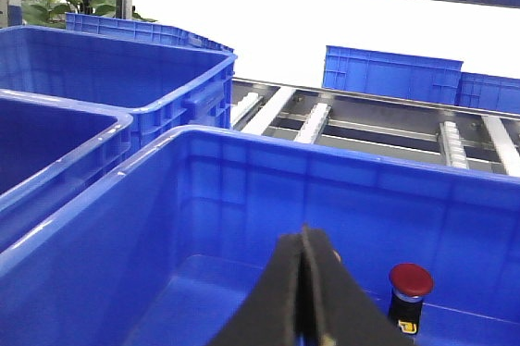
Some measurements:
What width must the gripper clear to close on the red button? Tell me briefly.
The red button is roughly 3.7cm across.
